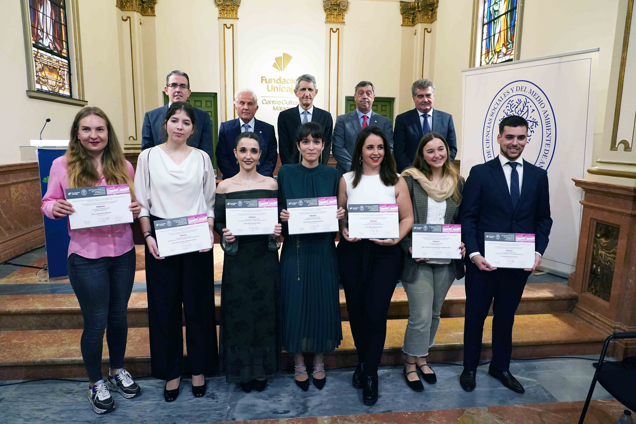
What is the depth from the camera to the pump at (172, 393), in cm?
272.0
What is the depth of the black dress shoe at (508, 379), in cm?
286.1
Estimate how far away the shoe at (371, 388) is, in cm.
270.3
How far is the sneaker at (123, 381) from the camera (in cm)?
273.3
